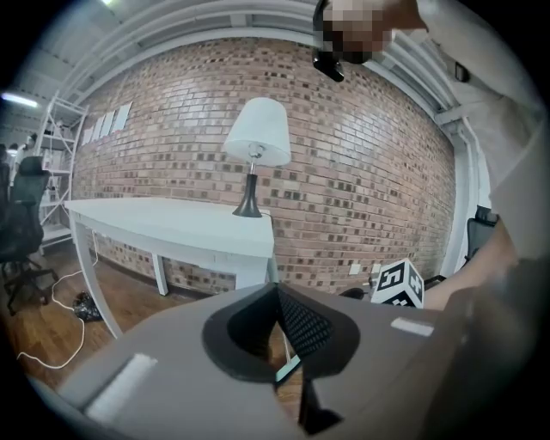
So how far away from us is the spot at <294, 296> in this picture? [mm] No need to be exact. Don't use digits.

Eighty millimetres

the spot at <369, 163> further from lens than the spot at <284, 100>
Yes or no?

Yes

Distance from camera to the spot at <302, 131>: does it exceed 2000 millimetres? Yes or no?

No

